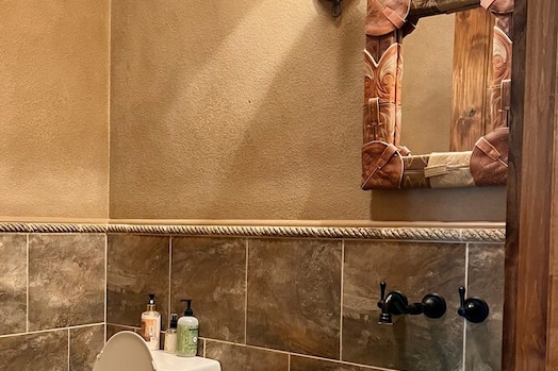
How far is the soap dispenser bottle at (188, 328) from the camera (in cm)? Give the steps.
Edge pixels: (188, 299), (186, 357)
True size ≈ 19.4 cm
Apparent size = √((188 − 186)² + (357 − 299)²) = 58 px
Focal length ≈ 650 px
Distance from the camera = focal length × true size ÷ apparent size = 650 × 19.4 ÷ 58 = 217.4 cm
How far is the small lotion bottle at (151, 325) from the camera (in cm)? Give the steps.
Edge pixels: (151, 293), (151, 350)
True size ≈ 19.7 cm
Apparent size = 350 − 293 = 57 px
Distance from the camera = focal length × true size ÷ apparent size = 650 × 19.7 ÷ 57 = 224.6 cm
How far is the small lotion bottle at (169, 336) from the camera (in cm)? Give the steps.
Edge pixels: (172, 313), (170, 353)
True size ≈ 13.7 cm
Apparent size = √((172 − 170)² + (353 − 313)²) = 40 px
Distance from the camera = focal length × true size ÷ apparent size = 650 × 13.7 ÷ 40 = 222.6 cm
